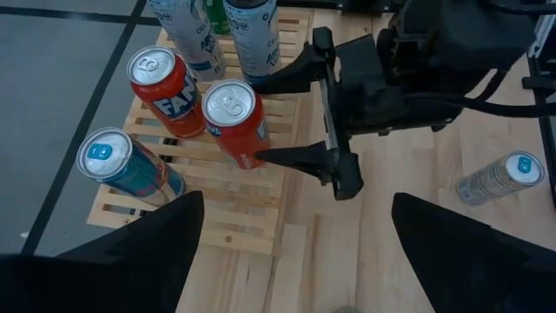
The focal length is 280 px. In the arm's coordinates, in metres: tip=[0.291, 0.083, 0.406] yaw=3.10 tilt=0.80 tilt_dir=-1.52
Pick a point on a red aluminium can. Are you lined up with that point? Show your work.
Red aluminium can: pixel (162, 83)
Where the gripper would land, going straight down: (311, 274)
Error right in the image: about -0.147 m
Error up in the image: about 0.172 m
Image right, in the arm's axes = (cos(yaw), sin(yaw)) = (cos(3.10), sin(3.10)) = (-0.999, 0.042)
Image up, in the arm's axes = (-sin(yaw), cos(yaw)) = (-0.042, -0.999)
Move = error right * image right + error up * image up = -0.147 * (-0.999, 0.042) + 0.172 * (-0.042, -0.999) = (0.140, -0.178) m
Target = tip + move = (0.291, 0.083) + (0.140, -0.178) = (0.431, -0.095) m
Length of the move = sqrt(0.140^2 + (-0.178)^2) = 0.226 m
Lined up (within 0.02 m)? 0.226 >= 0.02, so no
